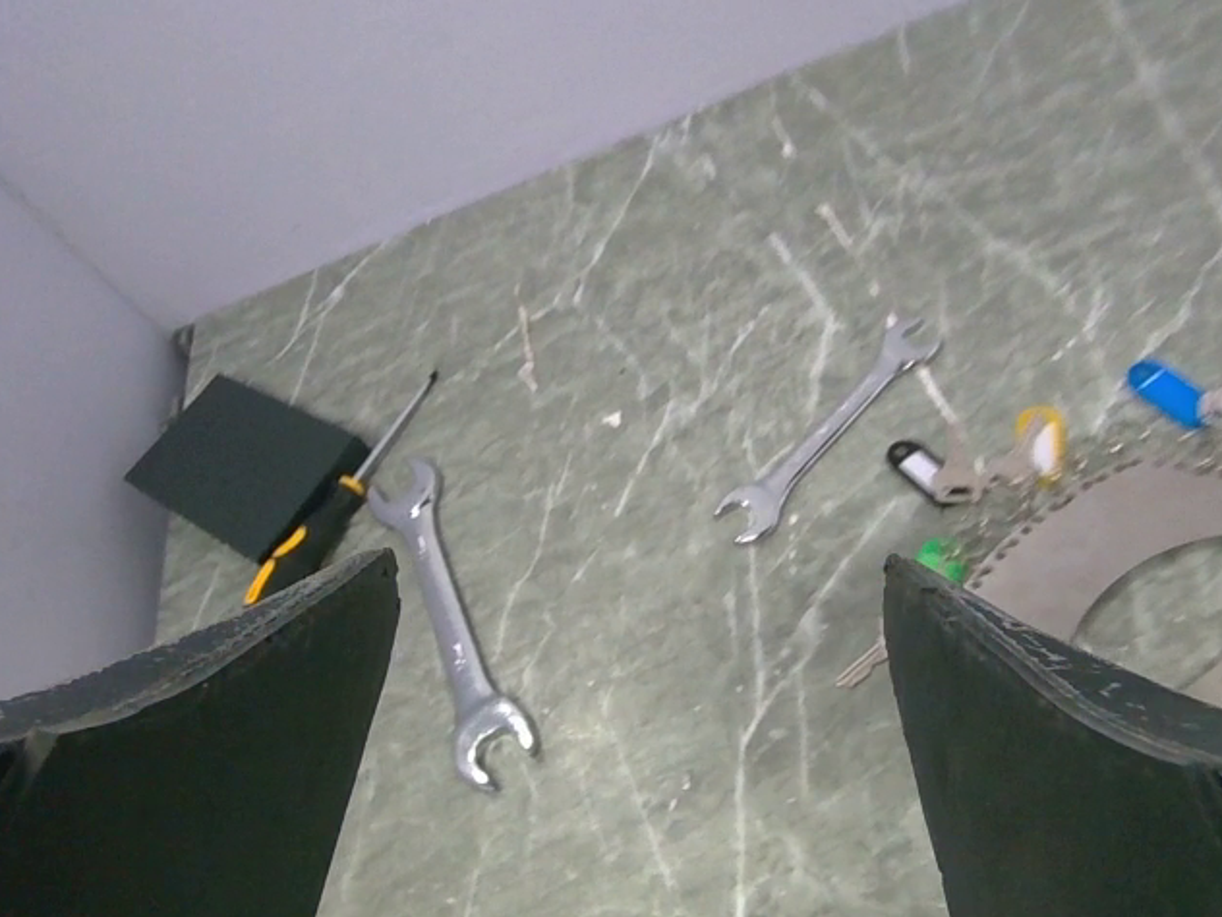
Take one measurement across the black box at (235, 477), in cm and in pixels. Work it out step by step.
Real size ≈ 9.7 cm
Edges: (197, 522), (295, 408)
Size in pixels = √((295 − 197)² + (522 − 408)²) = 150 px
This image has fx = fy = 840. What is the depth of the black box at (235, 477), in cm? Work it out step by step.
Depth = focal length × real size ÷ size in pixels = 840 × 9.7 ÷ 150 = 54.3 cm
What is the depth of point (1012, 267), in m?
0.500
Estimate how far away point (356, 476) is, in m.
0.538
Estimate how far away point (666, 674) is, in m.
0.424
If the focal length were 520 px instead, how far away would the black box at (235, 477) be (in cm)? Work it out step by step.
Depth = focal length × real size ÷ size in pixels = 520 × 9.7 ÷ 150 = 33.6 cm
